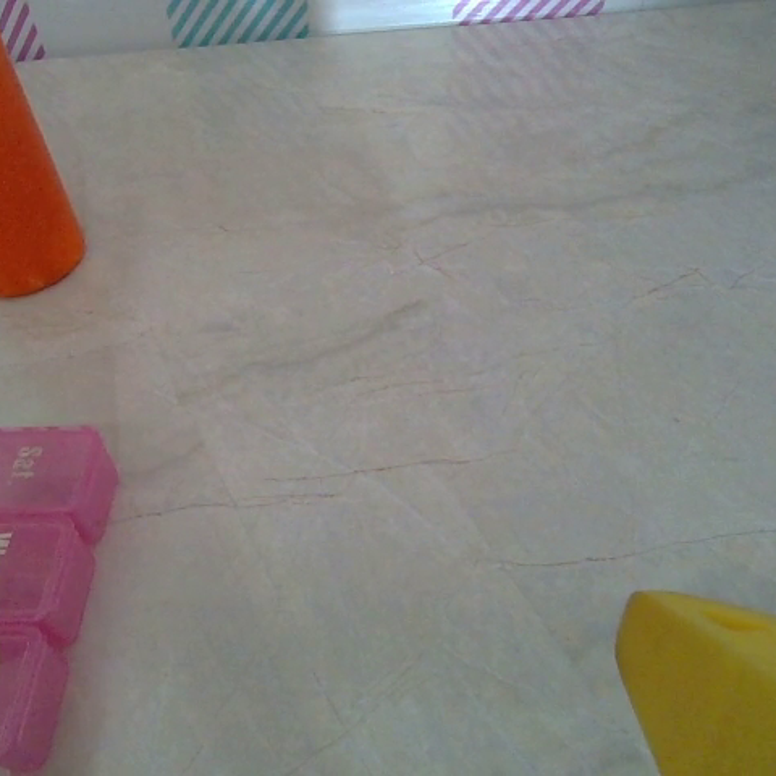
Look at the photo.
[request] How big is the sideways gap from the hand to the pill box at (20, 566), and which way?
[reply] Left 0.070 metres
[request] How much farther forward along the tool axis is the pill box at (20, 566) than the fingertips?
[reply] 0.054 metres
